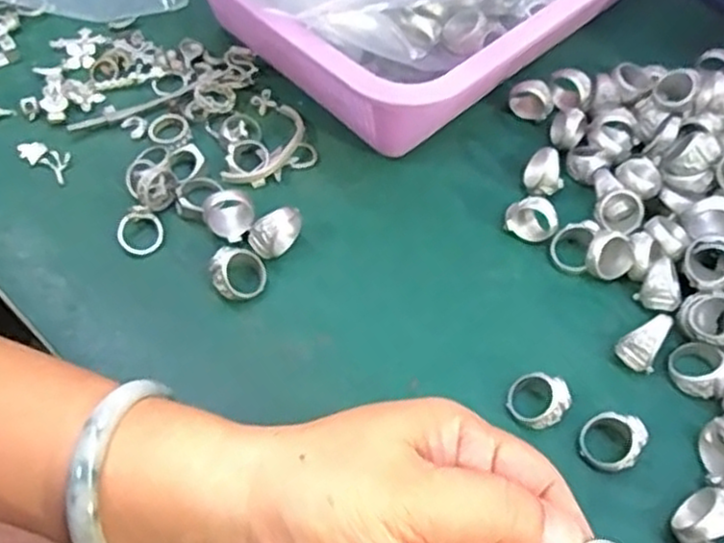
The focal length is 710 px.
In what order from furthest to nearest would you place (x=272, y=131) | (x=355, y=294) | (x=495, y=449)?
(x=272, y=131) > (x=355, y=294) > (x=495, y=449)

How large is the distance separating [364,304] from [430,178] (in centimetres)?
9.2

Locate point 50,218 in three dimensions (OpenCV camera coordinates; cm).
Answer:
(-16.5, -2.8, 37.6)

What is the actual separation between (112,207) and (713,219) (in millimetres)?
315

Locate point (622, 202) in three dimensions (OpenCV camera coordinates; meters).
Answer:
(0.140, -0.037, 0.386)

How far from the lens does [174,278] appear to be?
36.3 centimetres

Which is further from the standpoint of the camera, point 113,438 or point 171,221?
point 171,221

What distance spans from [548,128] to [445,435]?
10.31 inches

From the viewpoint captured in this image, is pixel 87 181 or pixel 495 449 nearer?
pixel 495 449

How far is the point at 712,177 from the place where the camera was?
0.381m

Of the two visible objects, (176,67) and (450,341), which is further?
(176,67)

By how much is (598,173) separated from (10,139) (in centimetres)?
33.0

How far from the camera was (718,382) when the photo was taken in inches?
13.15

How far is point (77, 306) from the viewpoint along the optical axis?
1.141ft

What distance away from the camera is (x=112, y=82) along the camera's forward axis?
16.81 inches

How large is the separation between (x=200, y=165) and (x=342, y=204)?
0.265 feet

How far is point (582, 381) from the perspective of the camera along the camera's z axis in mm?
342

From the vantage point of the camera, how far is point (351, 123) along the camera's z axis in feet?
1.297

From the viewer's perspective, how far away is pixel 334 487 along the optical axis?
0.205 meters

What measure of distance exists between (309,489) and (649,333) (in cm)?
20.2

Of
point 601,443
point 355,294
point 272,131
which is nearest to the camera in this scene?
point 601,443

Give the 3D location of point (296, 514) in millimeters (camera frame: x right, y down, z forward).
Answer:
(-19, 70, 205)

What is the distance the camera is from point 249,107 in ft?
1.388
